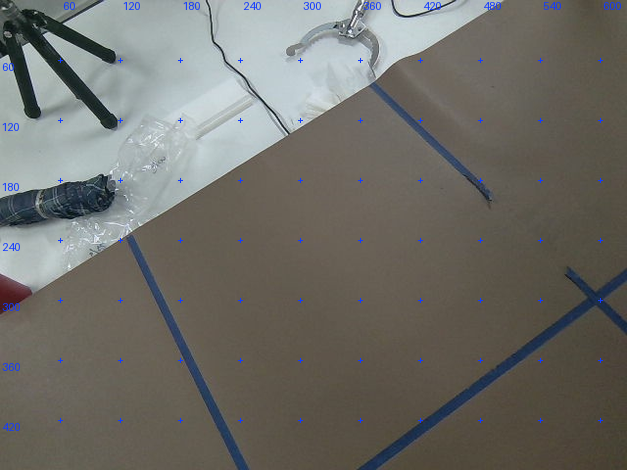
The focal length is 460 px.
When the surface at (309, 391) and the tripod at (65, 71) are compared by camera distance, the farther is the tripod at (65, 71).
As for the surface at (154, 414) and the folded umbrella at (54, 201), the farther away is the folded umbrella at (54, 201).
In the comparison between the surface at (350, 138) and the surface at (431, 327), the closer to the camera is the surface at (431, 327).
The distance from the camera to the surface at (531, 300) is 19 inches.
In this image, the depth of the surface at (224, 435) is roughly 19 inches.
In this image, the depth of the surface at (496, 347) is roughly 19 inches.
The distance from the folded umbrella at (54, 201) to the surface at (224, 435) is 19 inches.
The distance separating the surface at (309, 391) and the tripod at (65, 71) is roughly 27 inches.
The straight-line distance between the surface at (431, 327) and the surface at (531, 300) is 4 inches.
